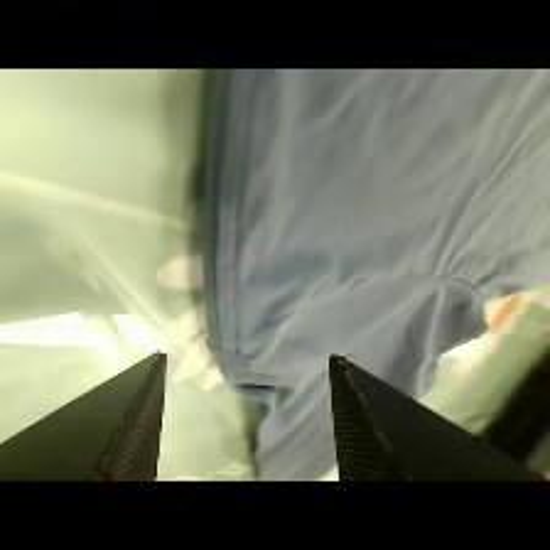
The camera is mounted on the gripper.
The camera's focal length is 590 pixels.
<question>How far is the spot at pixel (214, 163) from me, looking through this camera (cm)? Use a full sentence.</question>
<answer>The camera depth at the spot at pixel (214, 163) is 18.5cm.</answer>
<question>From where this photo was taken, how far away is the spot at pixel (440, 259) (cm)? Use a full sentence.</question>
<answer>The camera's distance to the spot at pixel (440, 259) comes out to 33.0cm.</answer>
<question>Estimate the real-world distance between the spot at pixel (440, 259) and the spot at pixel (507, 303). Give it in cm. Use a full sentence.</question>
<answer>The real-world distance between the spot at pixel (440, 259) and the spot at pixel (507, 303) is approximately 17.1cm.</answer>
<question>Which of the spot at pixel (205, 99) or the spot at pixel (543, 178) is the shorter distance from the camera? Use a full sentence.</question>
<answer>Measured from the camera, the closer of the spot at pixel (205, 99) and the spot at pixel (543, 178) is the spot at pixel (205, 99).</answer>
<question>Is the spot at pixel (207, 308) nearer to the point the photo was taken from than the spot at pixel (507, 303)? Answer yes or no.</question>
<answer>Yes</answer>
